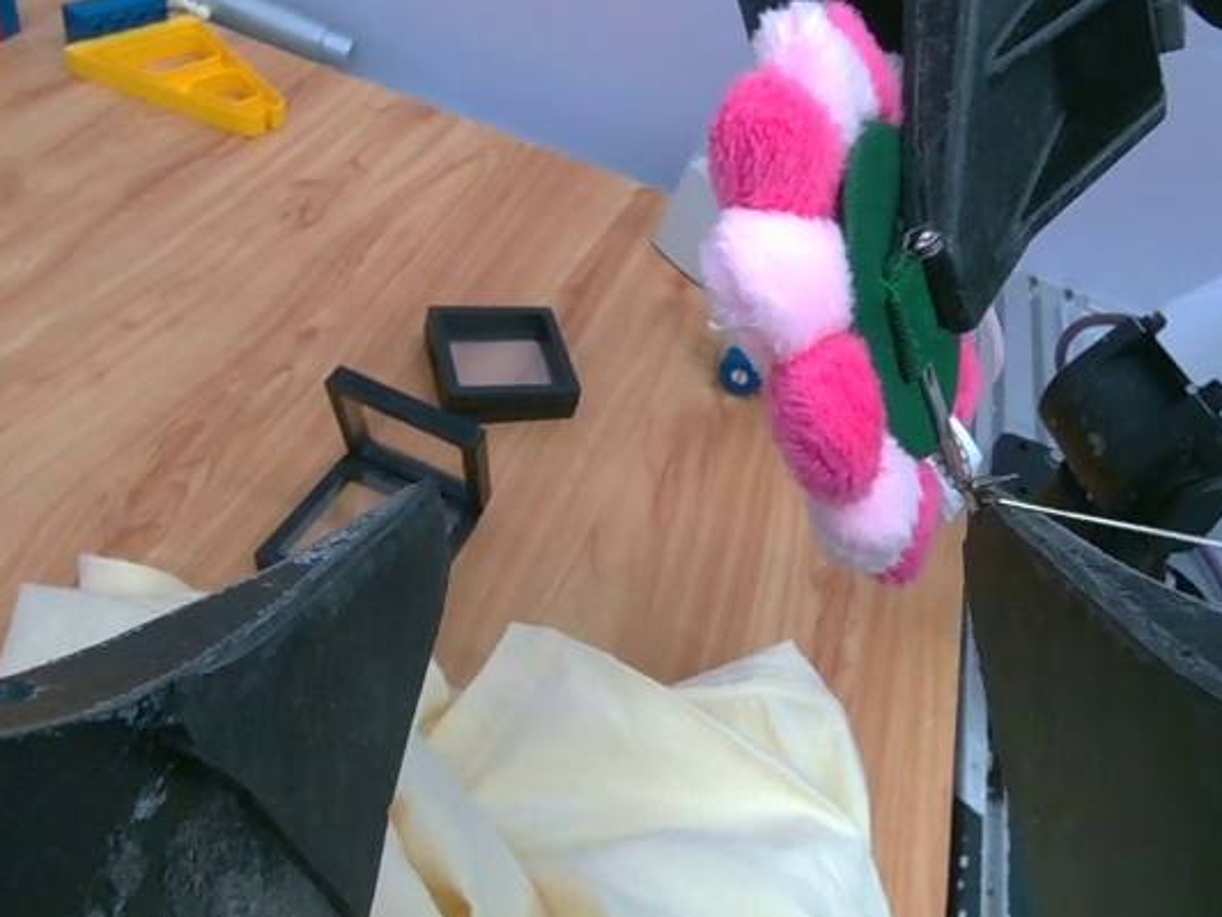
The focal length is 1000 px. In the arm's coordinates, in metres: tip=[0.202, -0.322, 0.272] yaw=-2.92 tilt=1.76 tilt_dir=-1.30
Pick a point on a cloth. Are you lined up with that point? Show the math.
Cloth: at (621, 805)
Spot straight below the gripper: (706, 506)
Gap right in the picture ~ 0.019 m, ignoring height (the point only appears left of the landing spot because of the viewpoint)
Gap up in the picture ~ 0.052 m, ignoring height (the point only appears below the landing spot because of the viewpoint)
Picture right, in the arm's axes = (cos(yaw), sin(yaw)) = (cos(-2.92), sin(-2.92)) = (-0.976, -0.220)
Picture up, in the arm's axes = (-sin(yaw), cos(yaw)) = (0.220, -0.976)
Move = gap right * picture right + gap up * picture up = 0.019 * (-0.976, -0.220) + 0.052 * (0.220, -0.976) = (-0.007, -0.055) m
Target = tip + move = (0.202, -0.322) + (-0.007, -0.055) = (0.195, -0.377) m
Length of the move = sqrt((-0.007)**2 + (-0.055)**2) = 0.055 m
Lined up (within 0.02 m)? 0.055 >= 0.02, so no
